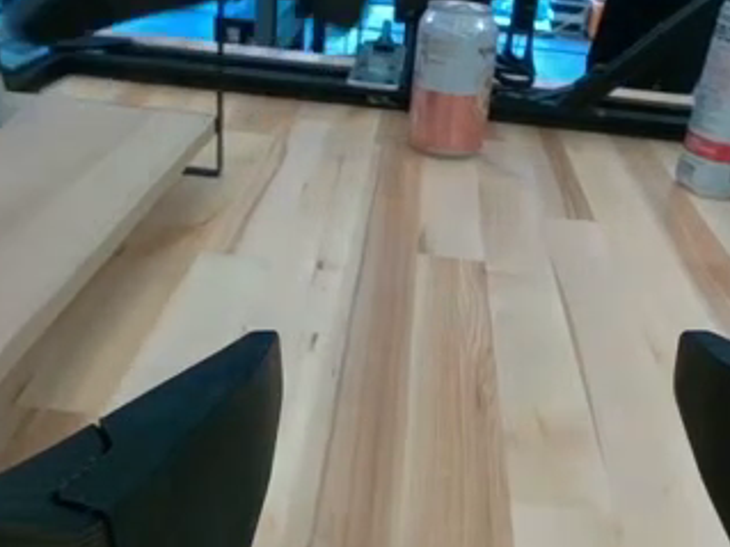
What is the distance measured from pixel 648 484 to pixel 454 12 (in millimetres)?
394

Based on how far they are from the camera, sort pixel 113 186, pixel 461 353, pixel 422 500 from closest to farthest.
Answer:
1. pixel 422 500
2. pixel 461 353
3. pixel 113 186

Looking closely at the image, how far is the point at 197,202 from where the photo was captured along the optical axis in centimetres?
50.7

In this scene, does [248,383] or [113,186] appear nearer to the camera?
[248,383]

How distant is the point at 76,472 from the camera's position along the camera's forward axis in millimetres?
67

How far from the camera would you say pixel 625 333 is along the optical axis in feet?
1.33

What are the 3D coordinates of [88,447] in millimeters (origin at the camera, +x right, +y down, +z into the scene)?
(-26, 16, 72)

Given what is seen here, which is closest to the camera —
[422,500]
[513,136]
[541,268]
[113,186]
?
[422,500]

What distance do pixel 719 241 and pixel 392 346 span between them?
0.923 ft

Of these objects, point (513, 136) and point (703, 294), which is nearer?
point (703, 294)

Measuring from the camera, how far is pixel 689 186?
58.6 cm

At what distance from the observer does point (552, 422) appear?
33.8cm

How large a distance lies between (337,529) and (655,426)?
6.24 inches

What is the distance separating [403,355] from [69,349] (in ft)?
0.52

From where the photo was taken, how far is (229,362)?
9.5cm

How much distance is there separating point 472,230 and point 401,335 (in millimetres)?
137

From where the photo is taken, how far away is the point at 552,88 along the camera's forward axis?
0.72 metres

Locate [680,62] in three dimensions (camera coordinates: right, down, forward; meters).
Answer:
(0.316, -0.211, 0.712)

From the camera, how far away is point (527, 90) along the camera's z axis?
72.2 centimetres

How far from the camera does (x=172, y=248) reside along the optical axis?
45.2cm

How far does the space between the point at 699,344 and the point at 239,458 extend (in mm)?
63

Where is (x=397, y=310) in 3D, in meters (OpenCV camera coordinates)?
(0.018, 0.020, 0.410)

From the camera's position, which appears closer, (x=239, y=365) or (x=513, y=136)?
(x=239, y=365)
